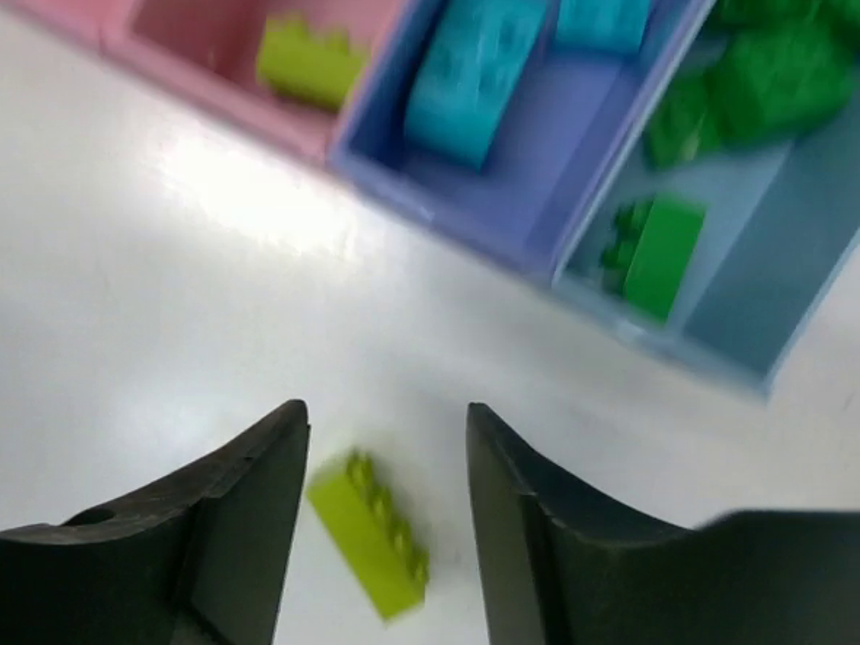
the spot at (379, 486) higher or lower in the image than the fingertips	Lower.
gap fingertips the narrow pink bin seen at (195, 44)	15.5 centimeters.
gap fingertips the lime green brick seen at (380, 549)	9.5 centimeters.
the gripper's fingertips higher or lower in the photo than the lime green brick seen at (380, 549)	Higher.
